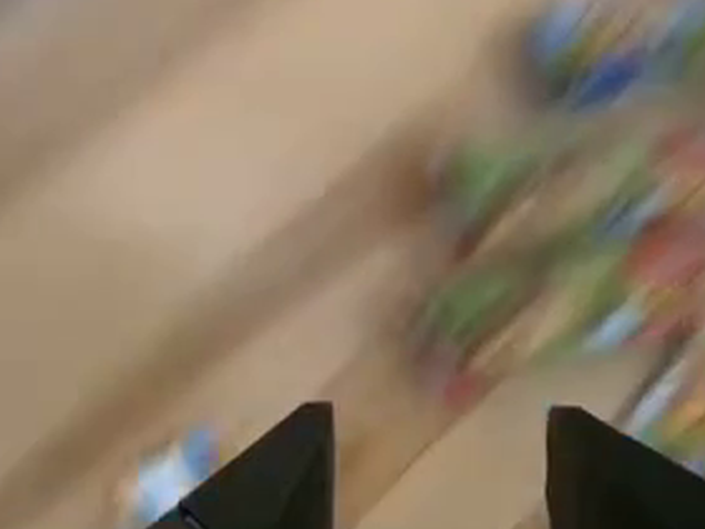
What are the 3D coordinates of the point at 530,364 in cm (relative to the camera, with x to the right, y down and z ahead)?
(5.7, 3.2, 26.0)

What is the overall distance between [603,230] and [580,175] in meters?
0.020

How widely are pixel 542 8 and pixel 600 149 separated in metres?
0.048

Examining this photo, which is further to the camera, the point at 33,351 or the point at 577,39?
the point at 577,39

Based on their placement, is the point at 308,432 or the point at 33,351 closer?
the point at 308,432

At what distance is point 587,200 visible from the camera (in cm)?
26.3

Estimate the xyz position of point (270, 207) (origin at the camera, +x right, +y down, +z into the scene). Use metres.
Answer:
(-0.022, -0.015, 0.224)

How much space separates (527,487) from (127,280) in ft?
0.476

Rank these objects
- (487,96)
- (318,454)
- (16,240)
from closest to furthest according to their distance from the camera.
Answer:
(318,454) < (16,240) < (487,96)

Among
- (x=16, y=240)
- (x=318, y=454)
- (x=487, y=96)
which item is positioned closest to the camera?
(x=318, y=454)

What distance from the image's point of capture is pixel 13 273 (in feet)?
0.656

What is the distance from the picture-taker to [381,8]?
9.07 inches

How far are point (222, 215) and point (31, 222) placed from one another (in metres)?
0.048

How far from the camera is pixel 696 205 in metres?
0.279

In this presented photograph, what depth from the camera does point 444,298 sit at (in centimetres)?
24.5

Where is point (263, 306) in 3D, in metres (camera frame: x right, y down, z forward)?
(-0.025, 0.012, 0.225)

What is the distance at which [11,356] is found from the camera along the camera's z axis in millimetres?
201

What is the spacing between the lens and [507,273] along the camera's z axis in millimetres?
254

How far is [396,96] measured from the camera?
234 mm

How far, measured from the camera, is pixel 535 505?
0.267 meters

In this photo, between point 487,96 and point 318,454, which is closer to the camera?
point 318,454

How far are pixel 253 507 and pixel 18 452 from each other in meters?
0.151
